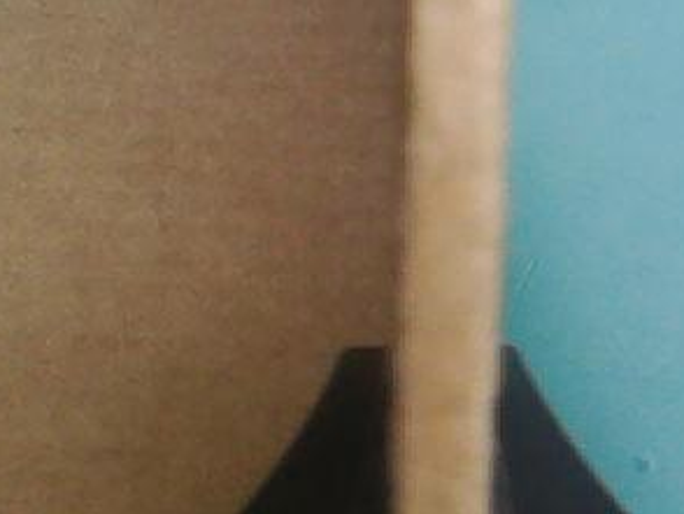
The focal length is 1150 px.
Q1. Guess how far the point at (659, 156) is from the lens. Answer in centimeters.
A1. 36.2

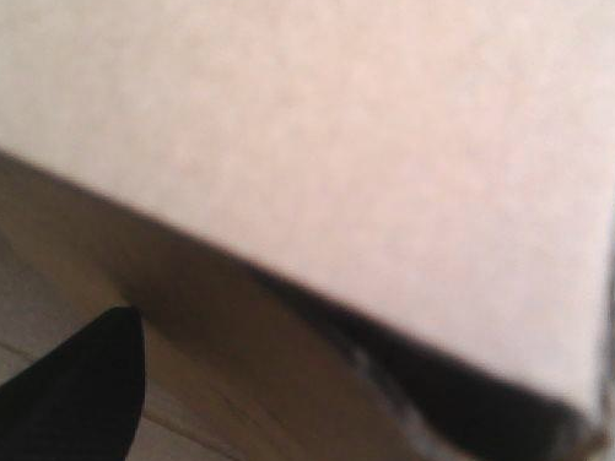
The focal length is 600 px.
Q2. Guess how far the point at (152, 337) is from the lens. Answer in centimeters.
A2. 14.7

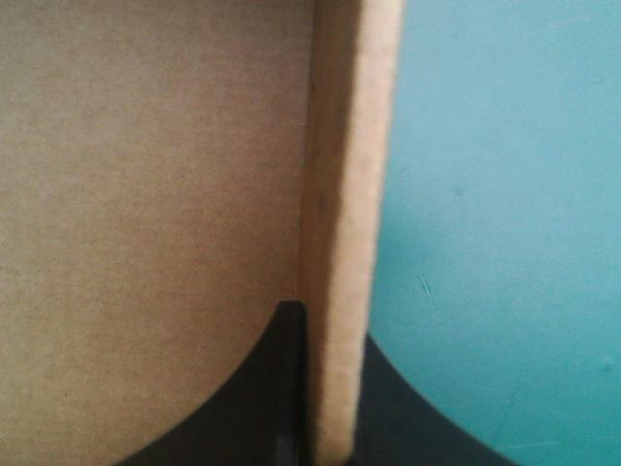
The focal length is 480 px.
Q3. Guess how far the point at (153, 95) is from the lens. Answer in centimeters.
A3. 14.9

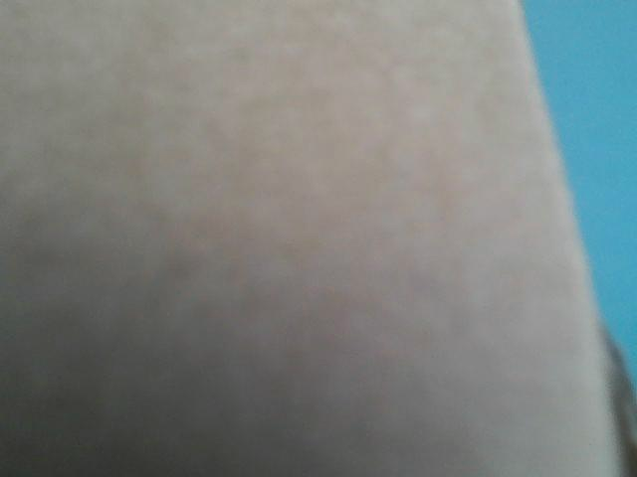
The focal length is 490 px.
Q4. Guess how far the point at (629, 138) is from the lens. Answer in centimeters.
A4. 22.0

